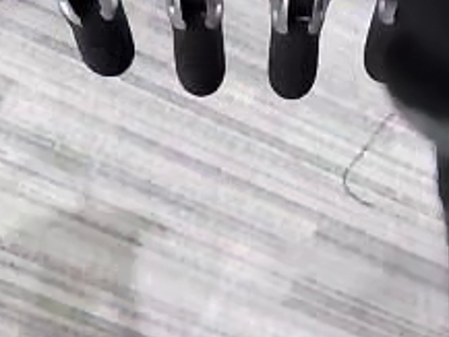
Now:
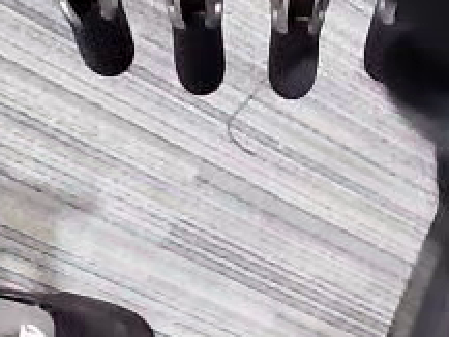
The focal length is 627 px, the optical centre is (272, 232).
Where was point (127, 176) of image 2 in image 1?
[247, 236]
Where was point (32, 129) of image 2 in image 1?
[156, 196]
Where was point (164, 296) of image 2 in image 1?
out of view
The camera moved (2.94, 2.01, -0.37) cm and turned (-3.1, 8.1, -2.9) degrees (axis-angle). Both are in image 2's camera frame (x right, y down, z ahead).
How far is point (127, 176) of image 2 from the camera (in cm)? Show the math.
Same point in image 1: (247, 236)
Lens distortion: small
With the camera's turn undone = (247, 236) rotated by (3.1, -8.1, 2.9) degrees = (158, 198)
Disparity in x = 158 − 127 = 31 px
Pixels from centre = 158 − 272 = -114 px
Depth = (focal length × move right − pixels from centre × move ahead) ÷ disparity = (627 × 2.94 − (-114) × (-0.37)) ÷ 31 = (1843.38 − 42.18) ÷ 31 = 1801.2 ÷ 31 = 58.1 cm
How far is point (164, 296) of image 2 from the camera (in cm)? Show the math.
Same point in image 1: out of view, so can't triangulate
Depth ≈ 58.3 cm
